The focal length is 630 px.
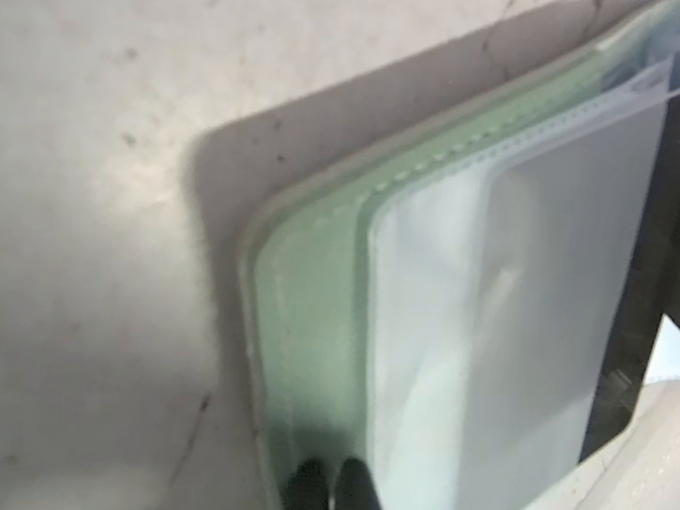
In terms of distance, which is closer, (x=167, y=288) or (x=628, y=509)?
(x=167, y=288)

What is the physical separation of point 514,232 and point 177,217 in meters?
0.053

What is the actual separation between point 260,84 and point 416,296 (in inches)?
1.56

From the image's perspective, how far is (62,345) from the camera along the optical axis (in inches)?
2.51

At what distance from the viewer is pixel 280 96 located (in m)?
0.062

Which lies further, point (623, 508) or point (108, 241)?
point (623, 508)

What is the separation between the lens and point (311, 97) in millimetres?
64

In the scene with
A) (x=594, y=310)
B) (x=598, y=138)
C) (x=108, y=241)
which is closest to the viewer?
(x=108, y=241)

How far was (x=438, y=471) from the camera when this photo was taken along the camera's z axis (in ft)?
0.373

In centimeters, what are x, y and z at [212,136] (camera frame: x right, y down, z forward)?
(-1.2, -1.1, 6.0)

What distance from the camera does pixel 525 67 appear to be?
8.3cm

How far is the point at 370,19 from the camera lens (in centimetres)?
6.4

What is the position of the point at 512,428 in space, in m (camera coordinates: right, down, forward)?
(0.031, 0.029, 0.123)

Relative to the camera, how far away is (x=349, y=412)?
92mm

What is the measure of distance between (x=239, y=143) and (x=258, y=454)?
1.76 inches

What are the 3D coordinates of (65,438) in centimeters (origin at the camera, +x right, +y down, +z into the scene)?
(-2.9, 1.7, 7.0)

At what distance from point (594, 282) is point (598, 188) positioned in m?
0.020

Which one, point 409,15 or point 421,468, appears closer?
point 409,15

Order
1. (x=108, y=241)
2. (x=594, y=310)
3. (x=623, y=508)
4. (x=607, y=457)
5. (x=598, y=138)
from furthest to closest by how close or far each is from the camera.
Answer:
1. (x=623, y=508)
2. (x=607, y=457)
3. (x=594, y=310)
4. (x=598, y=138)
5. (x=108, y=241)

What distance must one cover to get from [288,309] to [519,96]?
0.039m

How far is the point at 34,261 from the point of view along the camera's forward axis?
58 millimetres

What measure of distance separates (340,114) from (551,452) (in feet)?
0.315

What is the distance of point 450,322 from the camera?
0.096 m
